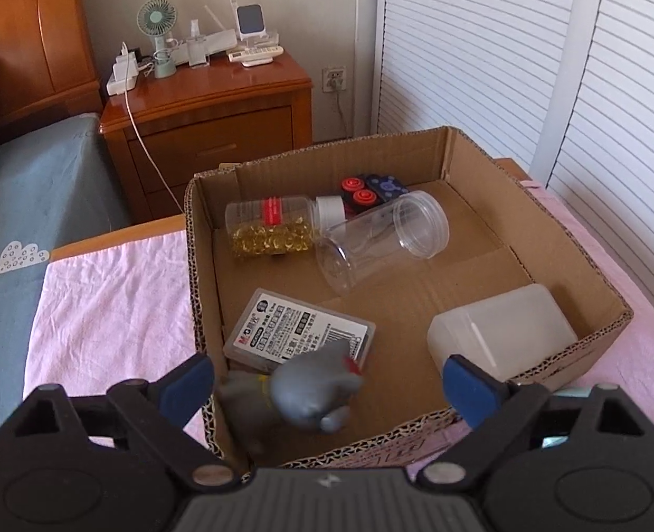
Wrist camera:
Input: distance from camera to the spot at pixel 401,348? A rough figure will do. Answer in a sentence.
Output: The camera sees the spot at pixel 401,348 at a depth of 26 cm.
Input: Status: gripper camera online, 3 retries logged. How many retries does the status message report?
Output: The status message reports 3 retries.
Input: which of the flat labelled case seen at 301,333 and the white translucent container seen at 500,333 does the camera see from farther away
Answer in a sentence.
Output: Between the flat labelled case seen at 301,333 and the white translucent container seen at 500,333, the one lying at greater depth is the flat labelled case.
Input: Camera distance of the small fan seen at 157,34? A rough figure will do. Answer in a sentence.
Output: Along the camera's viewing axis, the small fan seen at 157,34 is 78 cm out.
Input: Camera-to-wooden nightstand seen at 207,117 range? A rough figure will do. Answer in a sentence.
Output: The wooden nightstand seen at 207,117 appears at a camera distance of 77 cm.
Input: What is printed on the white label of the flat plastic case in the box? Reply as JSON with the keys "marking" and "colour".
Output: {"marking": "printed text and a barcode", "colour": "black"}
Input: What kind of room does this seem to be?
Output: A bedroom
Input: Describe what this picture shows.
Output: A robot gripper is over an open cardboard box holding clear plastic jars, a flat labelled case, a translucent container and a grey toy figure, with a wooden nightstand behind it.
